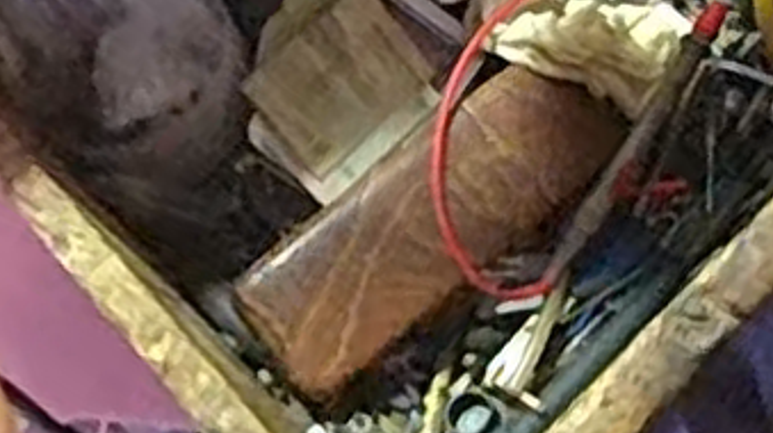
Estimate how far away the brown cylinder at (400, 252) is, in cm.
46.9
